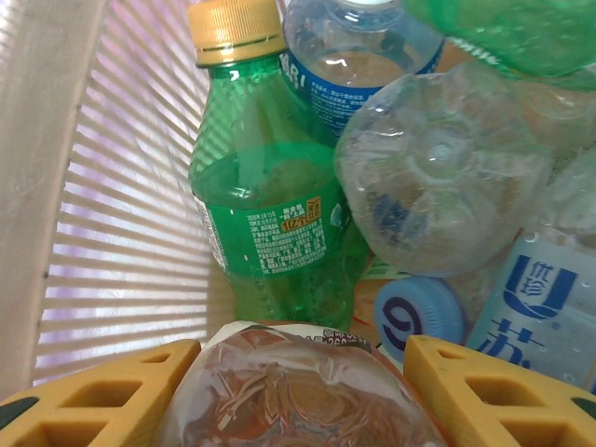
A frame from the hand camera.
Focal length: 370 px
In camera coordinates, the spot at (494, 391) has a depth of 7.2 centimetres.
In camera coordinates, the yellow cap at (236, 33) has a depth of 9.7 centimetres.
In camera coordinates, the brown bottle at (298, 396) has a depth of 6.1 centimetres.
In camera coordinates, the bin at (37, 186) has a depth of 8.8 centimetres.
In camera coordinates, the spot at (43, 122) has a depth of 8.8 centimetres.
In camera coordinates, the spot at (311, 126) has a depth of 11.5 centimetres.
